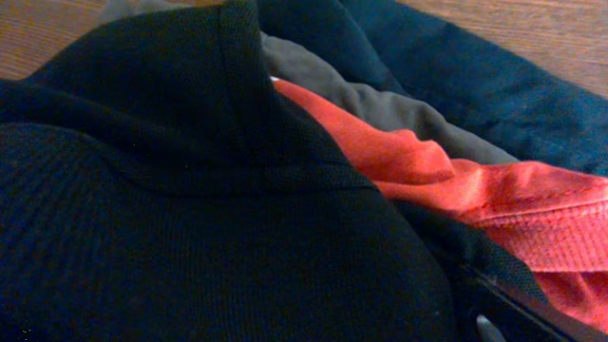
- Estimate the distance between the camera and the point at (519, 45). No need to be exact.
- 153 mm
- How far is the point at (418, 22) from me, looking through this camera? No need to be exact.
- 164 mm
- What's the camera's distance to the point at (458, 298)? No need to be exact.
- 84 mm
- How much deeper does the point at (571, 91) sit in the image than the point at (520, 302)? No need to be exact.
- 81 mm
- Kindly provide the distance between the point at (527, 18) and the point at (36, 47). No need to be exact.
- 284 mm
